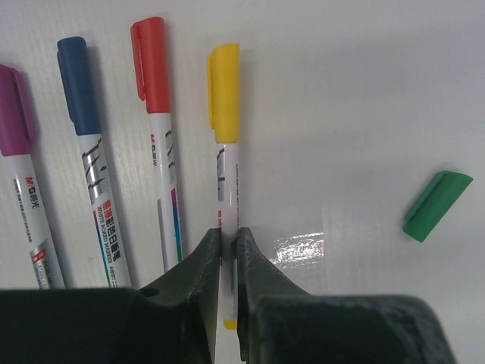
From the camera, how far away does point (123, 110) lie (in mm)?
140

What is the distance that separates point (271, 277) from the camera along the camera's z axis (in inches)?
3.43

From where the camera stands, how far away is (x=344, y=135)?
0.150m

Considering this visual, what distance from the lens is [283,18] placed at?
0.138 metres

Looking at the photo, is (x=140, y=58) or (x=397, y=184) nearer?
(x=140, y=58)

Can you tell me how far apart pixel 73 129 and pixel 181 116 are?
0.052 metres

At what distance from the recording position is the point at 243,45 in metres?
0.139

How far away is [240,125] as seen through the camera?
0.478 feet

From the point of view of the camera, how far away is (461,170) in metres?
0.157

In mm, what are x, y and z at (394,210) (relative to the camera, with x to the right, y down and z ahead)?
(81, 14, 159)

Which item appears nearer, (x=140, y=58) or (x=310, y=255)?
(x=140, y=58)

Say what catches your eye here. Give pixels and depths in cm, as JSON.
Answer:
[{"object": "purple cap", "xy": [14, 118], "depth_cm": 13.1}, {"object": "red-capped pen", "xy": [155, 113], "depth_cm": 13.5}, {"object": "red cap", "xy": [156, 72], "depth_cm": 13.0}, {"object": "yellow-capped pen", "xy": [225, 151], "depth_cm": 13.4}, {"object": "blue cap", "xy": [79, 87], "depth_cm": 13.0}]

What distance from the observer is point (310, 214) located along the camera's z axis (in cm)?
15.6

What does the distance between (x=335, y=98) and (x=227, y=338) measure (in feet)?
0.466

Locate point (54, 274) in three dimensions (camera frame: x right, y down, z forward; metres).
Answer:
(-0.097, 0.046, 0.147)

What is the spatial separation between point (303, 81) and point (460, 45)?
81 millimetres

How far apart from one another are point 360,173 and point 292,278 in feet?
0.220
